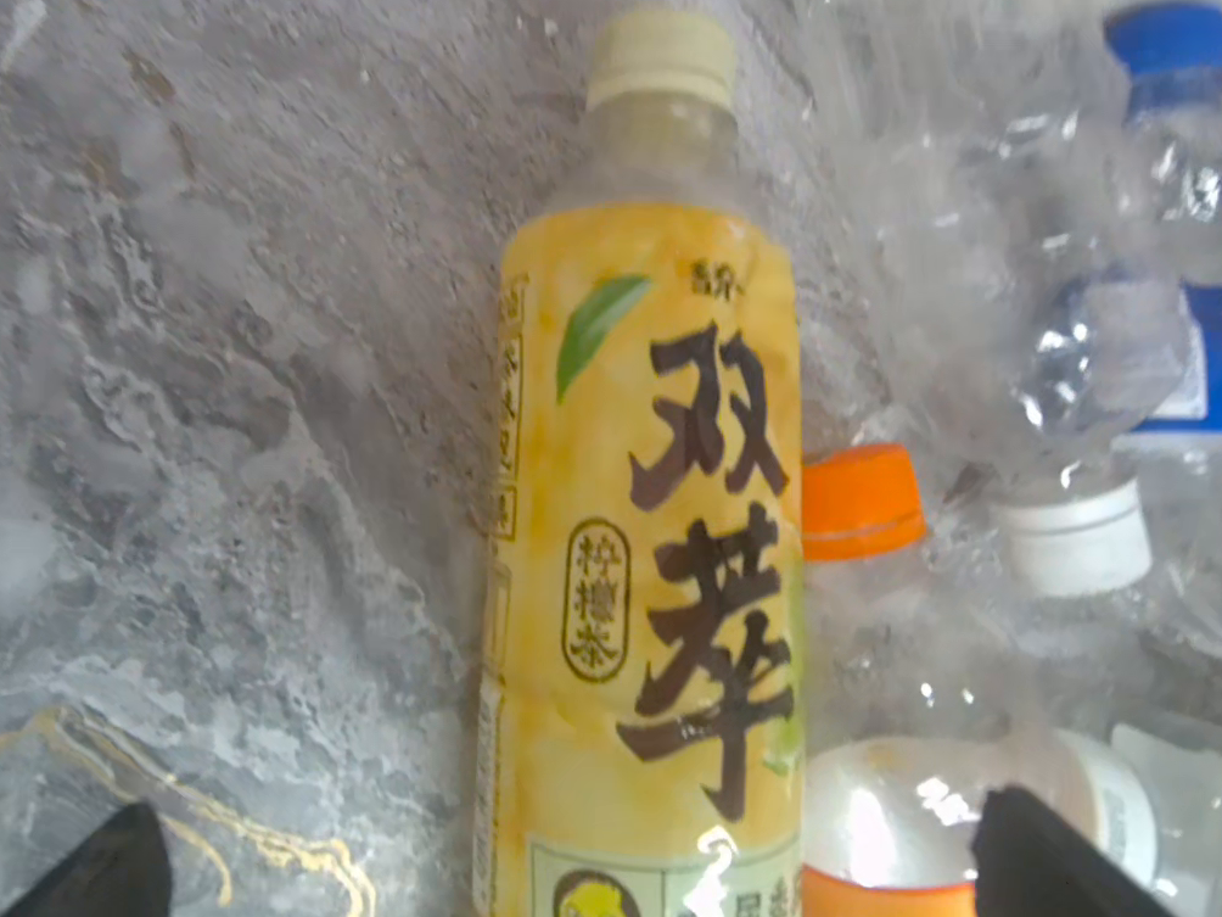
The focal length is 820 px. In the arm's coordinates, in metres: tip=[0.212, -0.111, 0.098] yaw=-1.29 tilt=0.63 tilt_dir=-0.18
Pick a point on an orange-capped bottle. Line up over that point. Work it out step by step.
Orange-capped bottle: pixel (863, 499)
Going straight down, the gripper lands at: (433, 662)
Offset right in the image ≈ 0.079 m
Offset up in the image ≈ 0.033 m
Image right, in the arm's axes = (cos(yaw), sin(yaw)) = (cos(-1.29), sin(-1.29)) = (0.277, -0.961)
Image up, in the arm's axes = (-sin(yaw), cos(yaw)) = (0.961, 0.277)
Move = offset right · image right + offset up · image up = 0.079 · (0.277, -0.961) + 0.033 · (0.961, 0.277) = (0.054, -0.067) m
Target = tip + move = (0.212, -0.111) + (0.054, -0.067) = (0.266, -0.178) m
Length of the move = √(0.054² + (-0.067)²) = 0.086 m
Lined up to begin with (within 0.02 m)? 0.086 ≥ 0.02, so no
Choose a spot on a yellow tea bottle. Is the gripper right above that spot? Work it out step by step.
Yellow tea bottle: pixel (639, 507)
Going straight down, the gripper lands at: (433, 662)
Offset right in the image ≈ 0.023 m
Offset up in the image ≈ 0.034 m
Image right, in the arm's axes = (cos(yaw), sin(yaw)) = (cos(-1.29), sin(-1.29)) = (0.277, -0.961)
Image up, in the arm's axes = (-sin(yaw), cos(yaw)) = (0.961, 0.277)
Move = offset right · image right + offset up · image up = 0.023 · (0.277, -0.961) + 0.034 · (0.961, 0.277) = (0.039, -0.013) m
Target = tip + move = (0.212, -0.111) + (0.039, -0.013) = (0.251, -0.124) m
Length of the move = √(0.039² + (-0.013)²) = 0.041 m
Lined up (within 0.02 m)? 0.041 ≥ 0.02, so no
